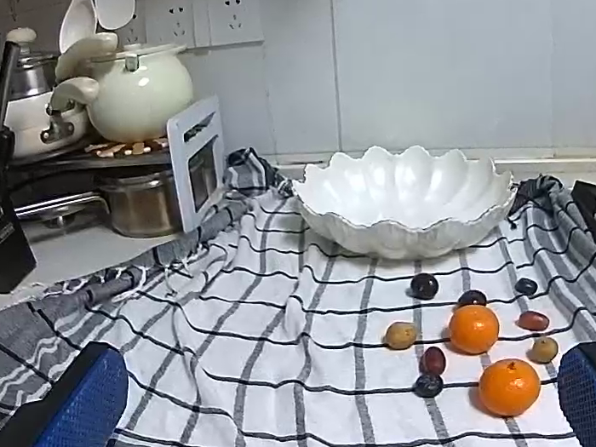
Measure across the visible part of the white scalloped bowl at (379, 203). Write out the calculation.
True span ≈ 26.7 cm
Edge pixels: (299, 202), (511, 202)
Span in the image = 511 − 299 = 212 px
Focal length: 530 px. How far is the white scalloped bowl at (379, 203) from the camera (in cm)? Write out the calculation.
Depth = focal length × true span ÷ span in the image = 530 × 26.7 ÷ 212 = 66.8 cm
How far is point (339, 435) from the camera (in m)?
0.353
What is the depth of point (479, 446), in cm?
32.8
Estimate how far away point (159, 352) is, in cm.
45.5
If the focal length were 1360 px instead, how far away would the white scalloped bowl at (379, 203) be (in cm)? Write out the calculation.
Depth = focal length × true span ÷ span in the image = 1360 × 26.7 ÷ 212 = 171.3 cm
